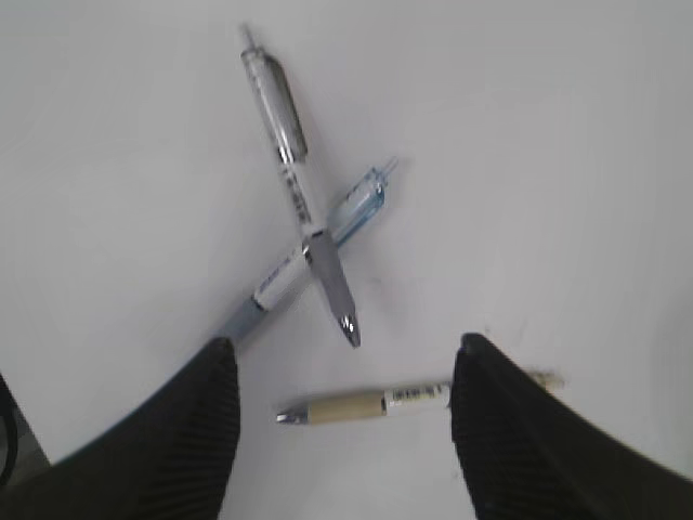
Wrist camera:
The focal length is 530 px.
More than 0.7 meters between the camera and the spot at pixel (661, 408)? Answer: no
From where this photo was taken, how far away is the spot at pixel (224, 164) (m)? Answer: 0.250
Compute the depth of the spot at pixel (273, 341) in camera coordinates. (in m) Answer: 0.270
Give an estimate of the distance between the spot at pixel (593, 118) and the spot at pixel (661, 408). (in m) Answer: 0.163
Do you think the spot at pixel (560, 263) or the spot at pixel (118, 482) is closer to the camera? Answer: spot at pixel (118, 482)
Say the depth of the spot at pixel (593, 118). (in m) Answer: 0.258
How far does the camera sit from the spot at pixel (567, 289) (m)? Answer: 0.275
